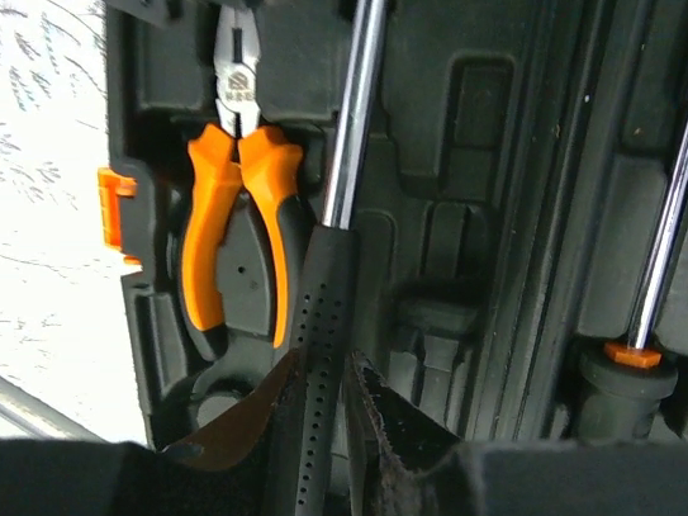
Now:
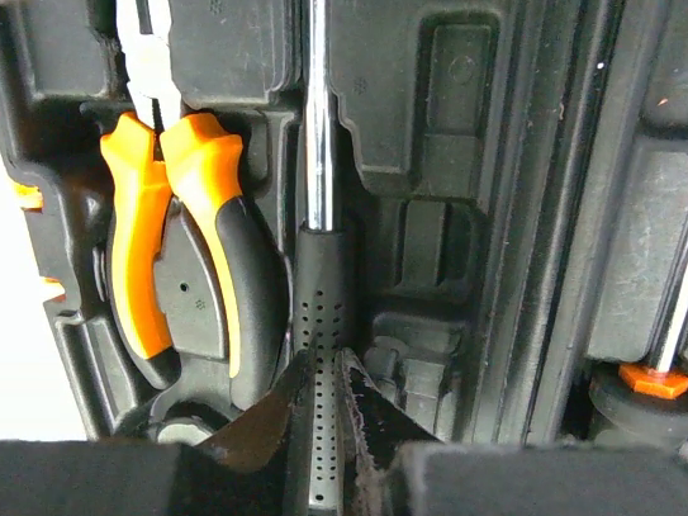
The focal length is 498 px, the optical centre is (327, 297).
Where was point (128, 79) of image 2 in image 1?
[217, 96]
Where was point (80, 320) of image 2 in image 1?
[151, 292]
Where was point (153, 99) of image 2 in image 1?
[236, 113]
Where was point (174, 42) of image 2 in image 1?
[260, 70]
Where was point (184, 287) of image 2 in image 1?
[241, 269]
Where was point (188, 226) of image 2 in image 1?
[251, 217]
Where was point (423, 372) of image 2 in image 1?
[441, 348]
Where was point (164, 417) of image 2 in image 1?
[207, 391]
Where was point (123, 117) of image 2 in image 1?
[209, 126]
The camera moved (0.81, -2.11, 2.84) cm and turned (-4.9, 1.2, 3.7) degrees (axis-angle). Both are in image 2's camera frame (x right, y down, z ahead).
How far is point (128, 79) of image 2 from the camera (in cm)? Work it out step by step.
Same point in image 1: (217, 96)
Lens distortion: small
With the camera's turn undone = (217, 96) rotated by (4.9, -1.2, -3.7) degrees = (187, 52)
Disparity in x = 187 − 128 = 59 px
Pixels from centre = 187 − 327 = -140 px
Depth = (focal length × move right − pixels from centre × move ahead) / disparity = (498 × 0.81 − (-140) × 2.84) / 59 = (403.38 − (-397.6)) / 59 = 800.98 / 59 = 13.6 cm
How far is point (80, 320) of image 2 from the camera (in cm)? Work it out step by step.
Same point in image 1: (151, 292)
Lens distortion: small
With the camera's turn undone = (151, 292) rotated by (4.9, -1.2, -3.7) degrees = (137, 261)
Disparity in y = 261 − 320 = -59 px
Pixels from centre = 261 − 297 = -36 px
Depth = (focal length × move down − pixels from centre × move ahead) / disparity = (498 × (-2.11) − (-36) × 2.84) / (-59) = (-1050.78 − (-102.24)) / (-59) = -948.54 / (-59) = 16.1 cm
